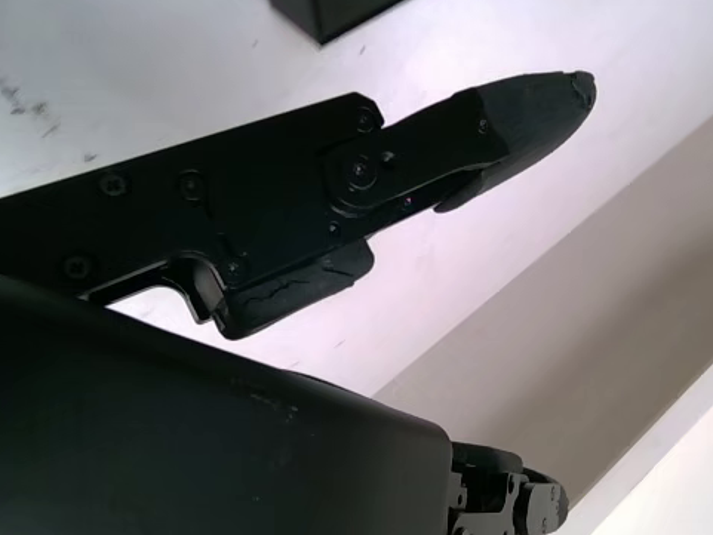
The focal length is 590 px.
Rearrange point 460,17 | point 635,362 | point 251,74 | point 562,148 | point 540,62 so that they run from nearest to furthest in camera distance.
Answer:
1. point 251,74
2. point 460,17
3. point 540,62
4. point 562,148
5. point 635,362

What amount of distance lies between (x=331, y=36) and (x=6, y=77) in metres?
0.116

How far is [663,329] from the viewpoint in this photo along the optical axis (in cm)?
97.4

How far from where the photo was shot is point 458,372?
0.858 meters

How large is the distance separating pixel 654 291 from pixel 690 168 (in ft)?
0.858

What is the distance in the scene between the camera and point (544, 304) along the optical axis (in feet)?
3.096

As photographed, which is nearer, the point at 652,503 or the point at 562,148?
the point at 562,148

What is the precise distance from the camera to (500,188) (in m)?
0.531

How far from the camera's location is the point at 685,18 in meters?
0.534

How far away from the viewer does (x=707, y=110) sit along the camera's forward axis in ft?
2.566

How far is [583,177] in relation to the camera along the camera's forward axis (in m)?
0.650

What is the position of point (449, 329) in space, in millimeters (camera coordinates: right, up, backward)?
(117, -78, -722)

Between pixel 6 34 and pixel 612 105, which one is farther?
pixel 612 105

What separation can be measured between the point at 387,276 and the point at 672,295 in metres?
0.729

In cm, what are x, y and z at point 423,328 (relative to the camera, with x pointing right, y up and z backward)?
(7.6, -6.9, -65.6)

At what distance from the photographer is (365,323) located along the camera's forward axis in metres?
0.552

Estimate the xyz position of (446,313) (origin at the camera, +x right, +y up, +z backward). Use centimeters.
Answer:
(10.6, -5.4, -67.5)

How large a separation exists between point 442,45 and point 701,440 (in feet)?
2.429

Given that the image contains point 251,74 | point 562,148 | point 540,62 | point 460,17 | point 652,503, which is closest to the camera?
point 251,74

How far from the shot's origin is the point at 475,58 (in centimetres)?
37.2

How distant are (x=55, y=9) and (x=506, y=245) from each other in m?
0.518

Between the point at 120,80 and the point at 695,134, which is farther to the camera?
the point at 695,134

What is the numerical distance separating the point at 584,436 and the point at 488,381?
0.178 metres
